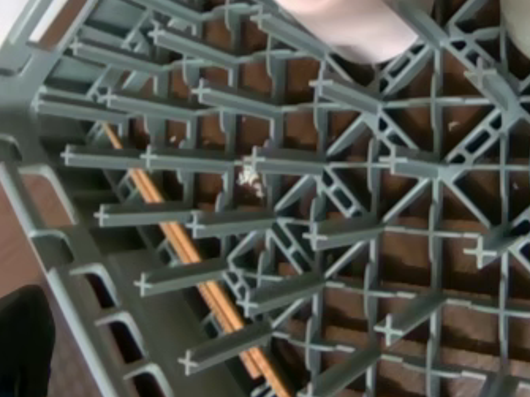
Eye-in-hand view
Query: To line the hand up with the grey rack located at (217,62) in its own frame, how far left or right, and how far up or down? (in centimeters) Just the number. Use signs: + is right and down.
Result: [-5.9, 3.2]
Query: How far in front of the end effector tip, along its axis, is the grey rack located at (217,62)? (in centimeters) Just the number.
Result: 28.8
